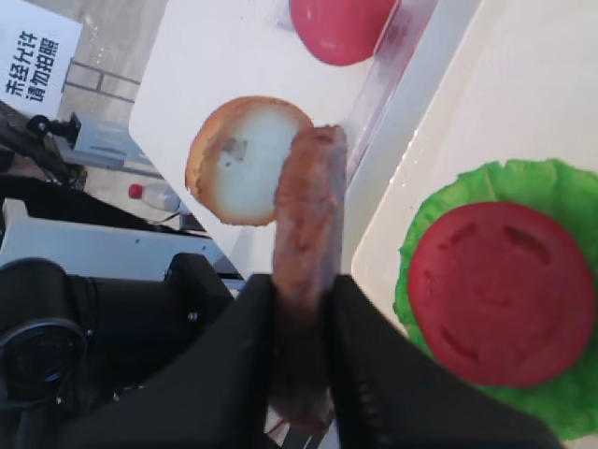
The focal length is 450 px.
the dark brown meat patty near (308, 210) observed depth = 10.8 centimetres.
the point at (303, 333) observed depth = 10.6 centimetres.
the point at (375, 399) observed depth = 6.4 centimetres.
the point at (42, 26) observed depth = 303.0 centimetres.
the point at (321, 92) observed depth = 36.6 centimetres.
the point at (547, 397) observed depth = 18.4 centimetres.
measured depth of the point at (497, 248) = 20.1 centimetres.
depth at the point at (276, 339) = 10.7 centimetres.
